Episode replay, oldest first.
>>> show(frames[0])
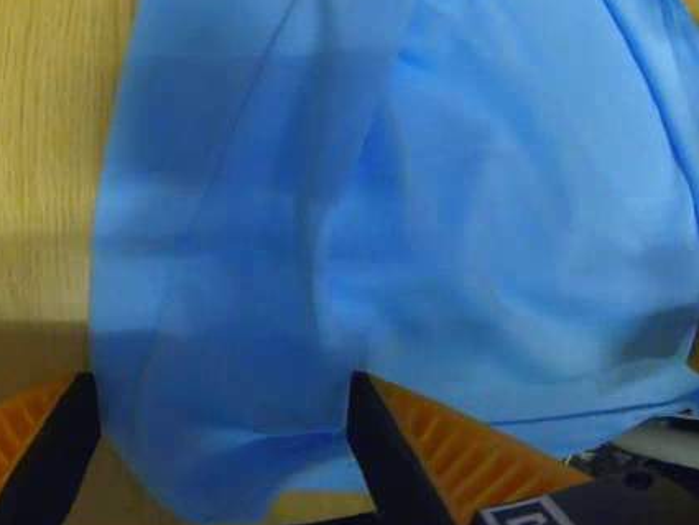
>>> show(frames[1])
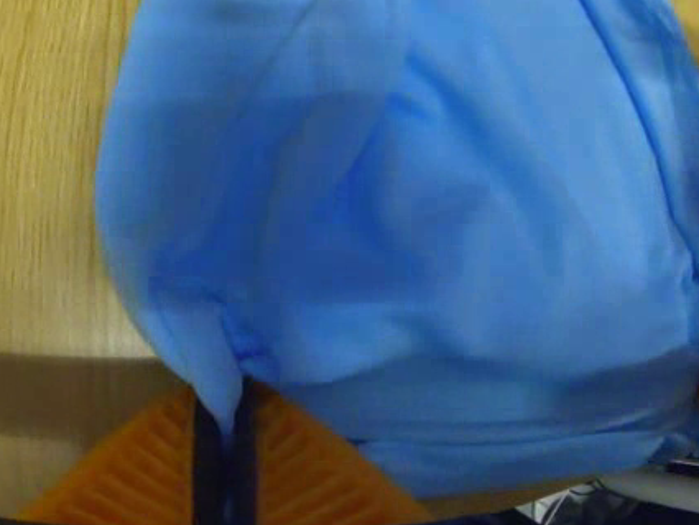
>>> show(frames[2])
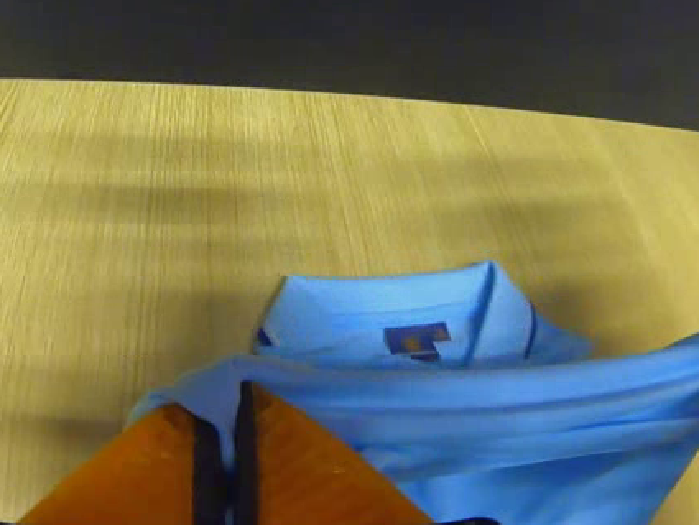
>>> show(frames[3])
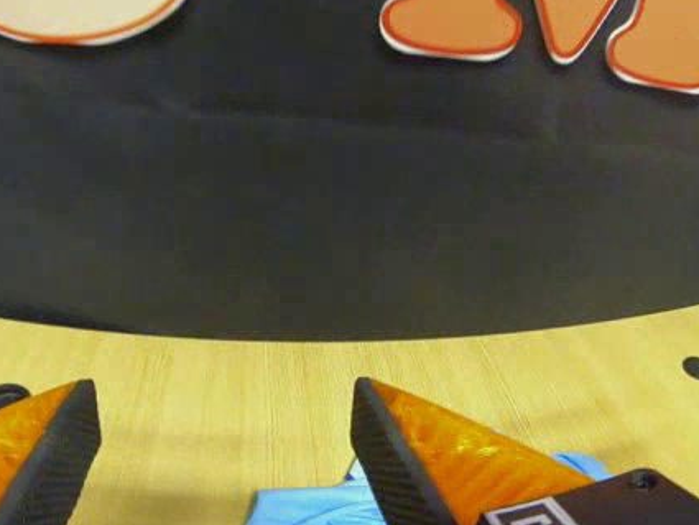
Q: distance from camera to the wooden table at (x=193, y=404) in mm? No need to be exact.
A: 540 mm
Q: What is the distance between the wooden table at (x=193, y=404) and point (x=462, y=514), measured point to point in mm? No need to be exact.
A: 505 mm
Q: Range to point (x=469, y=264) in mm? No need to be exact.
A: 509 mm
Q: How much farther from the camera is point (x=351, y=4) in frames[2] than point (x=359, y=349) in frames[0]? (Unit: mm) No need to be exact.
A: 135 mm
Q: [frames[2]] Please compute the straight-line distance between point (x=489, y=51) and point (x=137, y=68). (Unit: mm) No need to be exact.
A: 258 mm
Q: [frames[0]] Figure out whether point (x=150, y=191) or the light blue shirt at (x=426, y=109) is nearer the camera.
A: Point (x=150, y=191)
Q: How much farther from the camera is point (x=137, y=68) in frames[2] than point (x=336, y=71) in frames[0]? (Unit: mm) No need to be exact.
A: 177 mm
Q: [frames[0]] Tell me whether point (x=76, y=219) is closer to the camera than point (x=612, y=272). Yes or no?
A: Yes
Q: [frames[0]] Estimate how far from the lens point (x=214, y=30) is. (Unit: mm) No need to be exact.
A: 143 mm
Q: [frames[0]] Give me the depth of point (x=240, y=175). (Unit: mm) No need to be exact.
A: 148 mm
